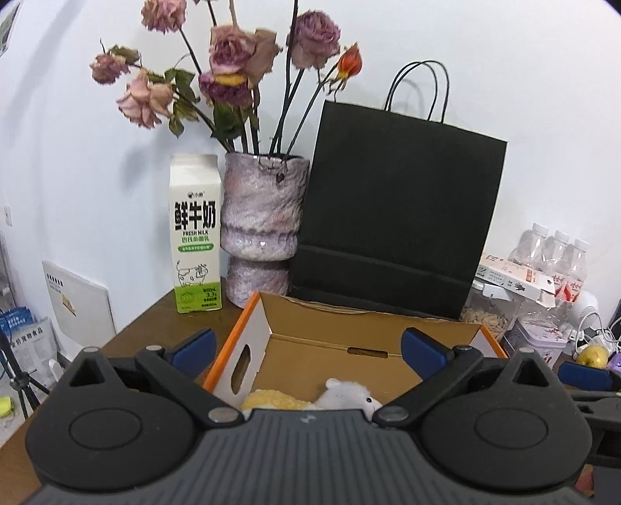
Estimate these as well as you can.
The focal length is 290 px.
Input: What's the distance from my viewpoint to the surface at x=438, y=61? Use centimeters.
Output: 35.6 cm
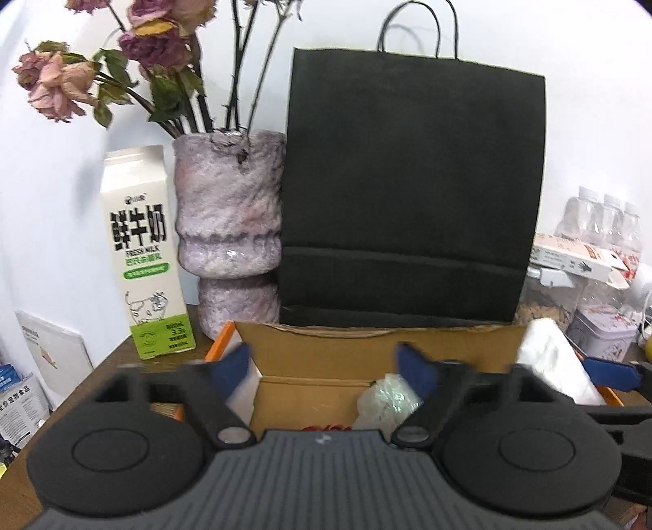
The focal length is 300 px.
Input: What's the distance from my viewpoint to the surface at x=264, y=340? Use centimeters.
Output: 26.8 cm
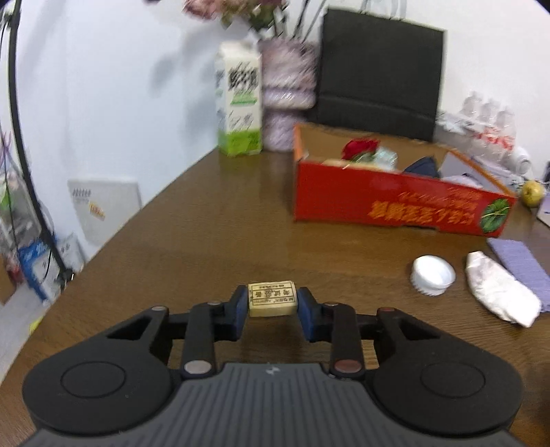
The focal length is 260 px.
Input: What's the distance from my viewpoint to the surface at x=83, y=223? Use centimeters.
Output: 91.6 cm
